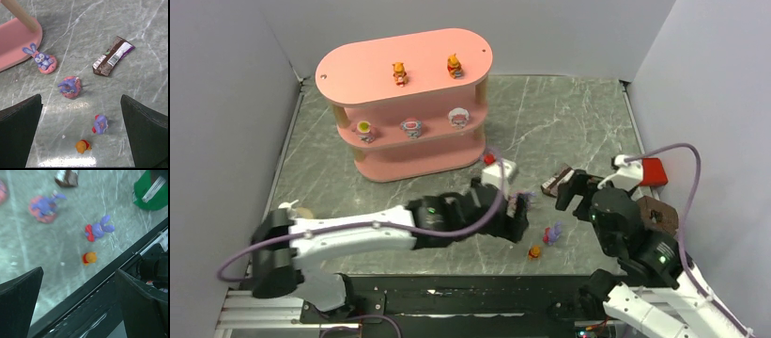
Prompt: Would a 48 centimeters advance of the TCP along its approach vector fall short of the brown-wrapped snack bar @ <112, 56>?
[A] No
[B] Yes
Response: A

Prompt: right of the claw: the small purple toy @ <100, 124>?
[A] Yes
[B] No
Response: A

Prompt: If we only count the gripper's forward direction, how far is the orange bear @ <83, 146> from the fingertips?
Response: 0.8 centimeters.

